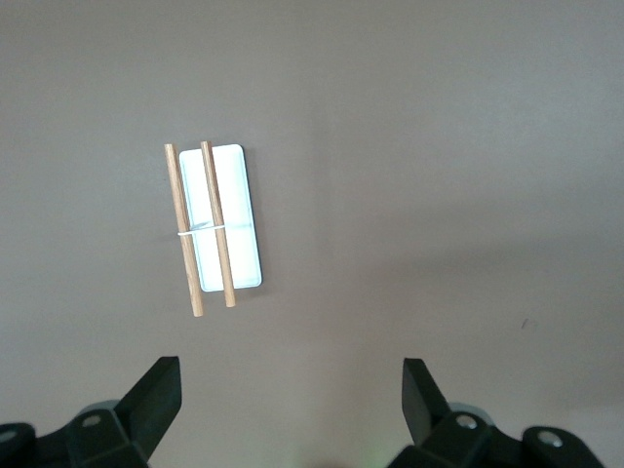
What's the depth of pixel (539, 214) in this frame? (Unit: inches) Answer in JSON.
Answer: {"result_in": 24.9}
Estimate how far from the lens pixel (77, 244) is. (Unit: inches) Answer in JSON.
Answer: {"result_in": 25.9}
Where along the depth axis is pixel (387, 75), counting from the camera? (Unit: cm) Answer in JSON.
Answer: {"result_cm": 60.8}
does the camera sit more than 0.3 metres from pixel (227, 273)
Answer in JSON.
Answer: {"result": true}
